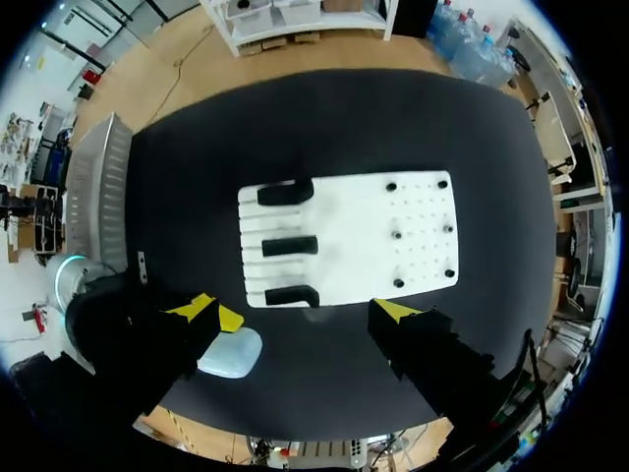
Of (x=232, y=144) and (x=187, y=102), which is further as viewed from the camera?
(x=187, y=102)

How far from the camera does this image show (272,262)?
25.9 cm

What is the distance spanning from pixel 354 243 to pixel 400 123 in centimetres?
18.6

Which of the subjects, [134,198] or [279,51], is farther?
[279,51]

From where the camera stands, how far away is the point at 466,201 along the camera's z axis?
0.762 feet

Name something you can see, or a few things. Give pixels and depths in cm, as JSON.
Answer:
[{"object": "board", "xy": [364, 231], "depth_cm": 24.5}, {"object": "case", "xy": [231, 352], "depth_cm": 11.2}]

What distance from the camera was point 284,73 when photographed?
1053 millimetres

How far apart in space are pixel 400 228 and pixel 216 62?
1751 mm

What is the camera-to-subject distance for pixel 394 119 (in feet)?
0.81

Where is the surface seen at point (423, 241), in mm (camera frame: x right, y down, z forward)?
(156, 16, 235)

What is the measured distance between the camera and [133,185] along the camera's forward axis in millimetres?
300

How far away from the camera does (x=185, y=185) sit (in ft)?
0.93

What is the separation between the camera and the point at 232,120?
10.85 inches

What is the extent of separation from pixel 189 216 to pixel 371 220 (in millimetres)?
256

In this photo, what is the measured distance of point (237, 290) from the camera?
0.27m

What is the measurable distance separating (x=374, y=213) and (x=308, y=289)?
0.397ft

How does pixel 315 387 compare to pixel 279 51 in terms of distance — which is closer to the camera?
pixel 315 387

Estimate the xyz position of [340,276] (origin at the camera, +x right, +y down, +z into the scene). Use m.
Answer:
(0.047, 0.058, 0.248)
